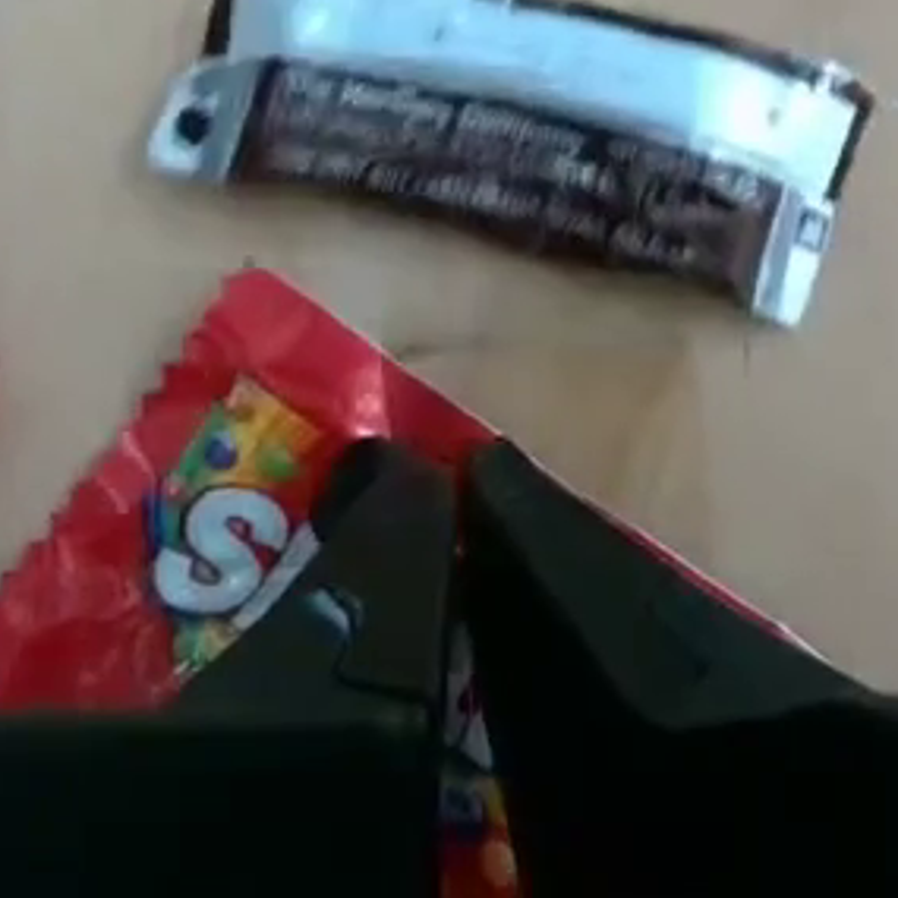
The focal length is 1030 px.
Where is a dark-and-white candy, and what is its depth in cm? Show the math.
Pixel: (512, 124)
Edges: (204, 45), (841, 202)
Span in the image = sqrt((841 - 204)**2 + (202 - 45)**2) = 656 px
Real span ~ 7.3 cm
Distance from the camera = focal length * real span / span in the image = 1030 * 7.3 / 656 = 11.5 cm
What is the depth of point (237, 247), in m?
0.12
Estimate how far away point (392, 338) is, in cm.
11.3
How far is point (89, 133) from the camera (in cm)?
11.9
